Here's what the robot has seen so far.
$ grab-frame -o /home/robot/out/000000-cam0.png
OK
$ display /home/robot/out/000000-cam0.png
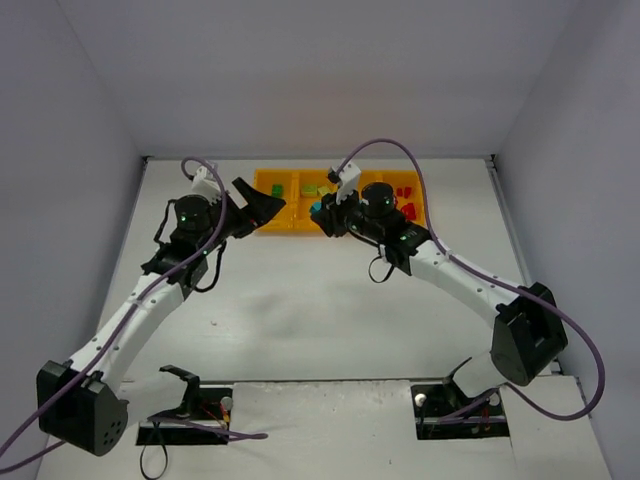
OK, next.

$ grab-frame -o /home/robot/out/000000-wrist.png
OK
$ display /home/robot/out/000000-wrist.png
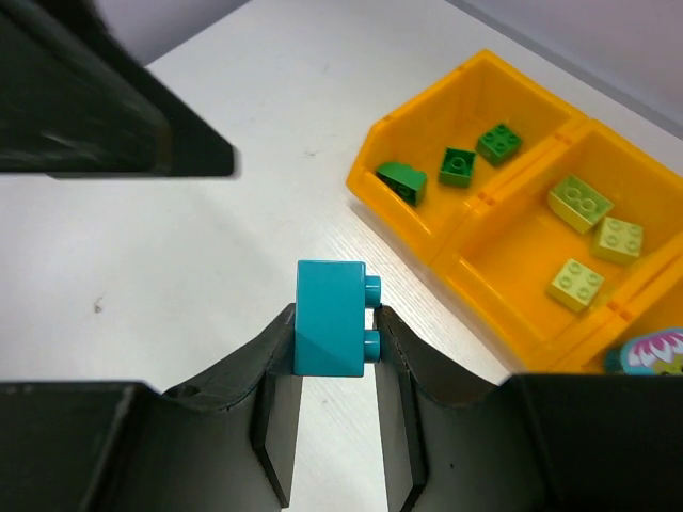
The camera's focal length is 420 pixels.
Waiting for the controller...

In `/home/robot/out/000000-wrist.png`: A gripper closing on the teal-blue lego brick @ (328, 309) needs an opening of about 0.019m.
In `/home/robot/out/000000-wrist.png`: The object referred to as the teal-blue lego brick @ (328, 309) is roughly 0.031m long.
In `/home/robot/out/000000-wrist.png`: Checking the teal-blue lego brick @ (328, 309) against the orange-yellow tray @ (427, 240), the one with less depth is the teal-blue lego brick.
